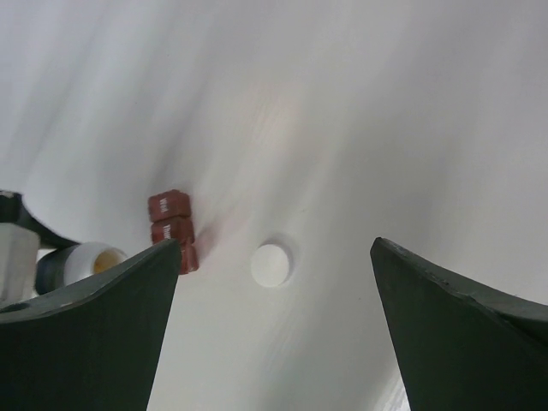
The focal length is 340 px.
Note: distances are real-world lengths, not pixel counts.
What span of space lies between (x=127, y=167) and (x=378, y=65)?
30.0cm

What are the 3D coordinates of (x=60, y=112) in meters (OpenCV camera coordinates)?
(-0.300, -0.131, 0.457)

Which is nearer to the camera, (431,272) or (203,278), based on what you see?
(431,272)

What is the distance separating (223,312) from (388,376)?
0.518ft

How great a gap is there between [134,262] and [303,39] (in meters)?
0.301

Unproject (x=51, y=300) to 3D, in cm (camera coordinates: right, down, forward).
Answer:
(-5.6, 2.3, 8.2)

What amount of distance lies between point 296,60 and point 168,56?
167 mm

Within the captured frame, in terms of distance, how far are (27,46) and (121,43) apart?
193mm

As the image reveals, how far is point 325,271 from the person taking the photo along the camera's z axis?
0.297 m

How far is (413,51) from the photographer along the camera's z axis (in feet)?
0.964

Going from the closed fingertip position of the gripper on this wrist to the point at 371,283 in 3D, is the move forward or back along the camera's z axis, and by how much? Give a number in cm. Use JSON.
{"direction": "forward", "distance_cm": 13.2}

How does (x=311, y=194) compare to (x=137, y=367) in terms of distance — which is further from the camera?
(x=311, y=194)

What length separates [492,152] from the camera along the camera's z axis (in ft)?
0.857

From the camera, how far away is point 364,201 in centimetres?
29.2

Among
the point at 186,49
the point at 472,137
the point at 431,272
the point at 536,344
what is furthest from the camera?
the point at 186,49

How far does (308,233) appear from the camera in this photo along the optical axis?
0.307 meters

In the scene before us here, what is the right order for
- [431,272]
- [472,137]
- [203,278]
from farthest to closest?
1. [203,278]
2. [472,137]
3. [431,272]

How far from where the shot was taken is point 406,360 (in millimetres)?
111

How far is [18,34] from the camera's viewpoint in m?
0.517

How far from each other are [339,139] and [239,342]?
21.3cm

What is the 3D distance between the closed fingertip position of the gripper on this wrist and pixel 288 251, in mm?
164

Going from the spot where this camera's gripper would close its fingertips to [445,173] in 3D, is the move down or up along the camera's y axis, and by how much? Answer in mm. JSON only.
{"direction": "up", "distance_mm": 45}

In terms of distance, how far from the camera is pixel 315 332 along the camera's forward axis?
29.3 cm

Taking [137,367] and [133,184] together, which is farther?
[133,184]

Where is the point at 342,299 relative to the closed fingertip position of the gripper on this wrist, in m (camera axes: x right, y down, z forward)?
(0.057, 0.062, 0.139)

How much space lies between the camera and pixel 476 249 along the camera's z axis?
0.256 m

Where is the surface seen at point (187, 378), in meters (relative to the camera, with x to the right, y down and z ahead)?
(-0.090, 0.171, 0.332)
